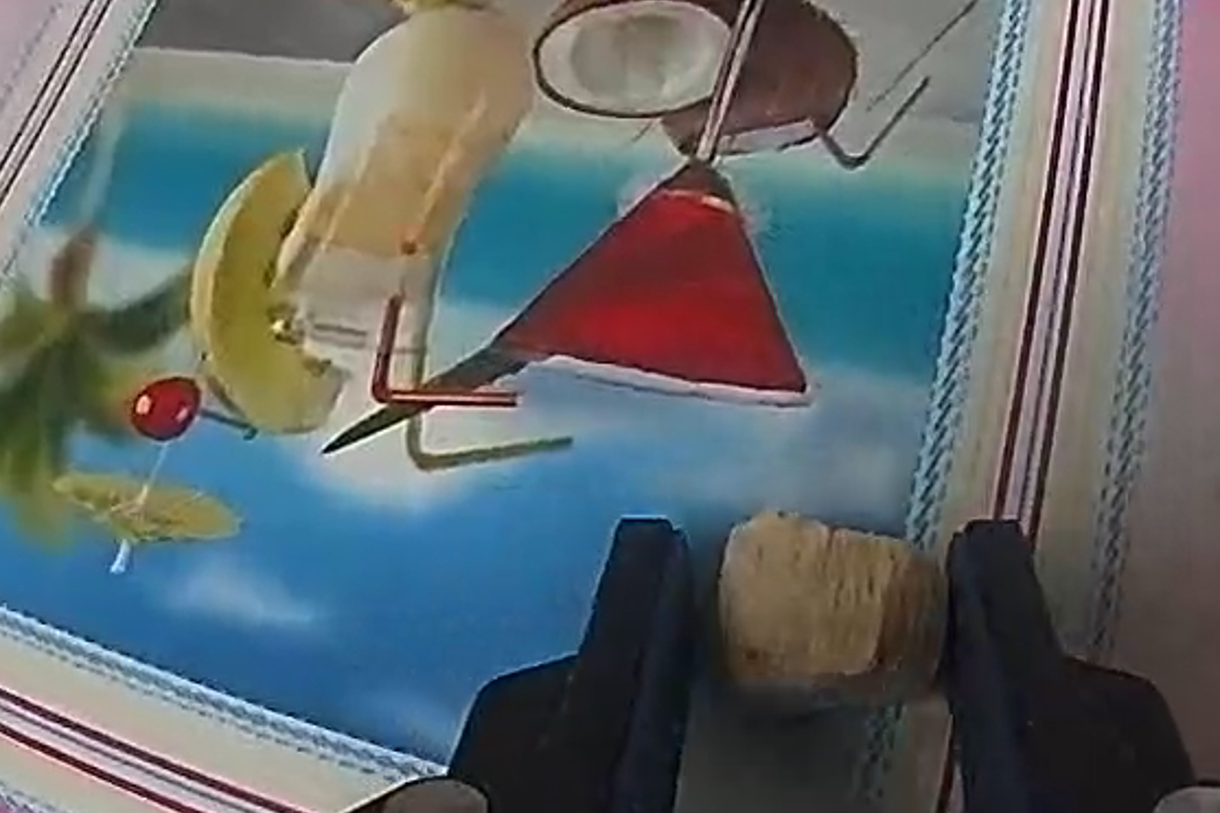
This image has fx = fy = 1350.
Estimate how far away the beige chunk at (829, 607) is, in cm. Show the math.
True size ≈ 1.5 cm
Edges: (816, 702), (841, 528)
Size in the image = √((841 - 816)² + (702 - 528)²) = 176 px
Depth = focal length × true size / size in the image = 1350 × 1.5 / 176 = 11.5 cm
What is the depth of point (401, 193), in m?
0.161
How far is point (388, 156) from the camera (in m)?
0.164
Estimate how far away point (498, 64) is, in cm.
17.1
